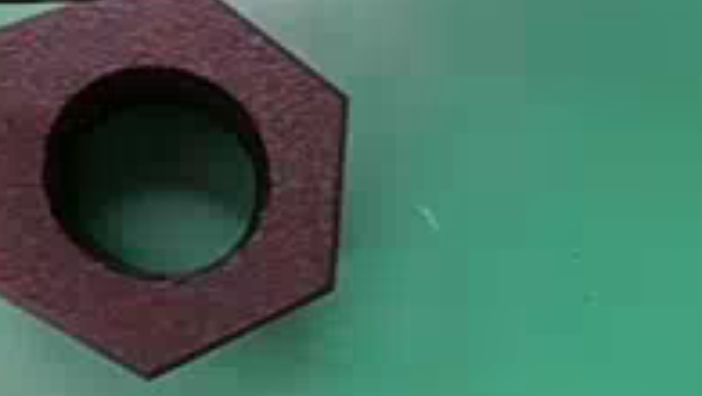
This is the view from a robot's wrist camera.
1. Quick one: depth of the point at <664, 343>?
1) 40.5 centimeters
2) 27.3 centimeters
2)
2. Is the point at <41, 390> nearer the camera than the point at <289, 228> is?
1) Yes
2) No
2)
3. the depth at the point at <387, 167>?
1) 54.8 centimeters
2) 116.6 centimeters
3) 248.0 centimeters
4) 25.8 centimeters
4)
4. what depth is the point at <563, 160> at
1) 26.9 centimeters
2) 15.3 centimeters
1)
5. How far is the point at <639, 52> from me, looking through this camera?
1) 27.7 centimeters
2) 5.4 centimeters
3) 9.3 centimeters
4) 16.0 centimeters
1)
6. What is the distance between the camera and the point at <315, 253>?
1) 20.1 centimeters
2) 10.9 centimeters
1)
